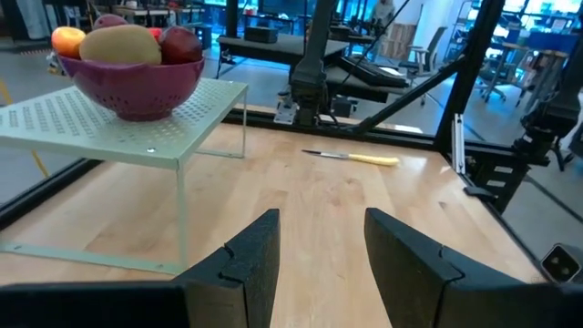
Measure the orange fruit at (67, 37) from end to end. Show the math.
Physical span ≈ 3.0 cm
Endpoints: (63, 56), (70, 26)
Span in pixels = √((70 − 63)² + (56 − 26)²) = 31 px
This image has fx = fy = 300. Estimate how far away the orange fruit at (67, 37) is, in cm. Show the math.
Distance = focal length × physical span / span in pixels = 300 × 3.0 / 31 = 29.0 cm
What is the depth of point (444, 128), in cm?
75.1
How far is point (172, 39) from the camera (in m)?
0.312
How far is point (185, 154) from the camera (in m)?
0.295
